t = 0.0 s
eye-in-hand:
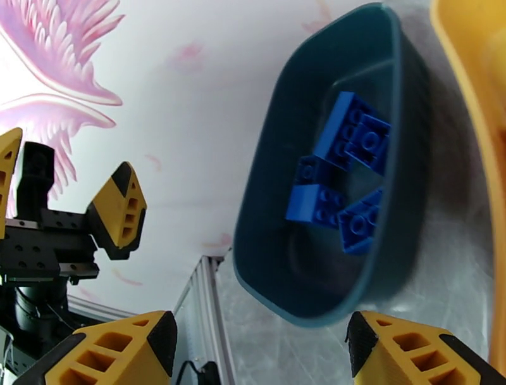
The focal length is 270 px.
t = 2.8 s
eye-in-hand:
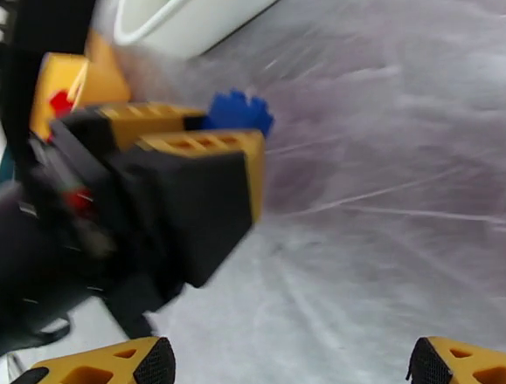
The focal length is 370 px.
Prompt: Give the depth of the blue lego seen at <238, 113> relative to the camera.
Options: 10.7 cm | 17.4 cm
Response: 17.4 cm

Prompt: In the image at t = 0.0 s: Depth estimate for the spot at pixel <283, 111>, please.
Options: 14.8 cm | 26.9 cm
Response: 26.9 cm

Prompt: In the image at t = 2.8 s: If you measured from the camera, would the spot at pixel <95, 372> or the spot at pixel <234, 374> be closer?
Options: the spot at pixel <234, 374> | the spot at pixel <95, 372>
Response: the spot at pixel <95, 372>

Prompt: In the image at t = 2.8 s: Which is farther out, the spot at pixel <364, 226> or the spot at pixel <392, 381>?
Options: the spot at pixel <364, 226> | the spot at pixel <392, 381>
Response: the spot at pixel <364, 226>

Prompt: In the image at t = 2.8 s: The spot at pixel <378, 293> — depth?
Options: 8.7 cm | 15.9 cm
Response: 15.9 cm

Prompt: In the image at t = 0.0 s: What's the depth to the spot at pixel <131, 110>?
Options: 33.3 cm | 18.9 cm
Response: 33.3 cm

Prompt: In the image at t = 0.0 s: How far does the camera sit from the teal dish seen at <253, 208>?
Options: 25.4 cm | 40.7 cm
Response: 25.4 cm

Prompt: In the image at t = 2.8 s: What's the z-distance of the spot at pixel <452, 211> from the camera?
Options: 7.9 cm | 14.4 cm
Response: 14.4 cm

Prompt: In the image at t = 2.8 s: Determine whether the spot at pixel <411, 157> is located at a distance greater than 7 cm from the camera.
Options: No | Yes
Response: Yes

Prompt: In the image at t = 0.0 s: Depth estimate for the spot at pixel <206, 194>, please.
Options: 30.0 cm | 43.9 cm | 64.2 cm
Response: 43.9 cm

